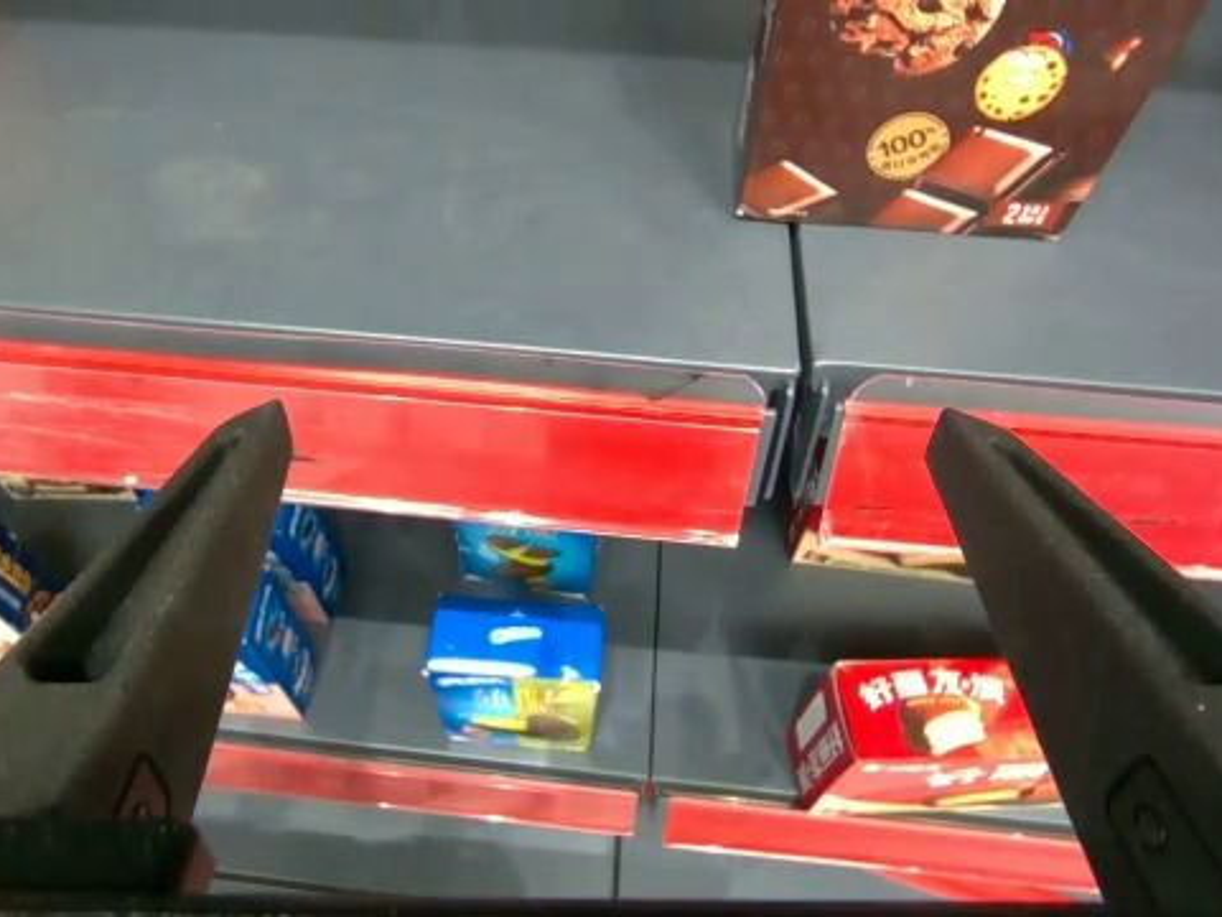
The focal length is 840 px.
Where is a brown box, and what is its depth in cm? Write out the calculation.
Location: (943, 110)
Edge pixels: (744, 119), (1131, 119)
Size in the image = 1131 − 744 = 387 px
Physical size ≈ 8.9 cm
Distance = focal length × physical size ÷ size in the image = 840 × 8.9 ÷ 387 = 19.3 cm
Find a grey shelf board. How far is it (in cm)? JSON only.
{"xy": [421, 174], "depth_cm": 24.5}
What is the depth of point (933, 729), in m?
0.44
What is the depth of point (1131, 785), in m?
0.08
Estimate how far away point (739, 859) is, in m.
0.58
